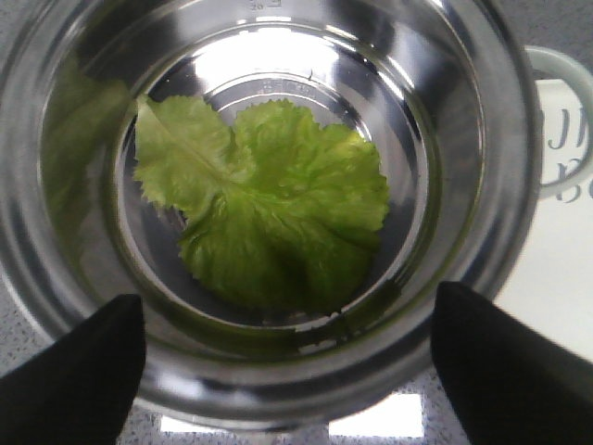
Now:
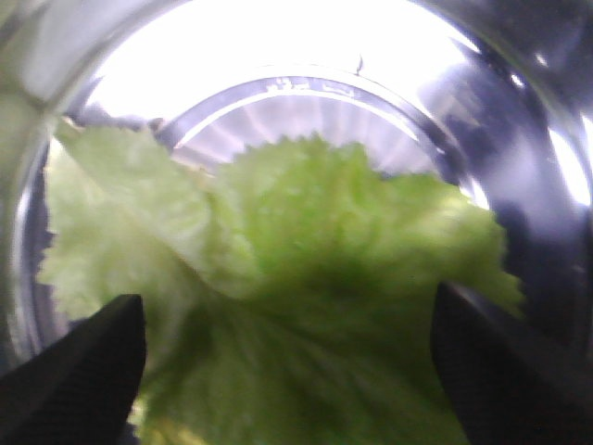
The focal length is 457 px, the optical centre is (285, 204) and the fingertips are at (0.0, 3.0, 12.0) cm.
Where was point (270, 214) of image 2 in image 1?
[262, 136]
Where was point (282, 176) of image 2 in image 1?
[269, 118]
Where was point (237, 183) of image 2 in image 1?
[247, 119]
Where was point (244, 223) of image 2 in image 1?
[249, 139]
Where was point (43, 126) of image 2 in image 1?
[136, 102]
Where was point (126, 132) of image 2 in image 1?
[189, 98]
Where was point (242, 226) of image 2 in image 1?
[248, 141]
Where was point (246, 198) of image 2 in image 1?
[250, 126]
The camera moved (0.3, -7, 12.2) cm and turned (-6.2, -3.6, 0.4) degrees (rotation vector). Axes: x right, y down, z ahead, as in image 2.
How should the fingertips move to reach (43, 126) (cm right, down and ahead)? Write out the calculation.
Match in image 1: (136, 102)
Lens distortion: small
Corrected for the turn = (136, 102) rotated by (6.2, 3.6, -0.4) degrees = (162, 52)
Shift in x = 162 - 43 = 119 px
Pixels from centre = 162 - 285 = -123 px
Depth = (focal length × move right - pixels from centre × move ahead) / shift = (457 × 0.3 - (-123) × 12.2) / 119 = (137.1 - (-1500.6)) / 119 = 1637.7 / 119 = 13.8 cm
Right of the camera = (x - centre x) × depth / focal length = (43 - 285) × 13.8 / 457 = -7.3 cm
Down from the camera = (y - centre y) × depth / focal length = (126 - 204) × 13.8 / 457 = -2.4 cm
Offset = (right, down, depth) - fingertips = (-7.3, -2.4, 13.8) - (0.0, 3.0, 12.0) = (-7.3, -5.4, 1.8) cm
If I closed now, would that point be between the fingertips? no
